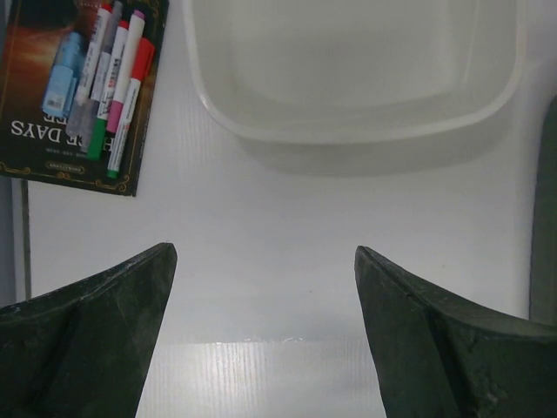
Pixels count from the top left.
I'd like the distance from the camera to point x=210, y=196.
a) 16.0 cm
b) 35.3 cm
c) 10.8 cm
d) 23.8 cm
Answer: b
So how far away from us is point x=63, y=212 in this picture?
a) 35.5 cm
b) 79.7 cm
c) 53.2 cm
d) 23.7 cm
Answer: a
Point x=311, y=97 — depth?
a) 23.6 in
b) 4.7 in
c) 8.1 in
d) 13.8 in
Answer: d
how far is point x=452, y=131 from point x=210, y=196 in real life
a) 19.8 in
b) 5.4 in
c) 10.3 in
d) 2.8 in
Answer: c
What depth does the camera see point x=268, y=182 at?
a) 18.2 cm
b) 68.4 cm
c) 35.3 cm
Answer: c
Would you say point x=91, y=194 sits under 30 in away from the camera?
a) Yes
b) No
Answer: a
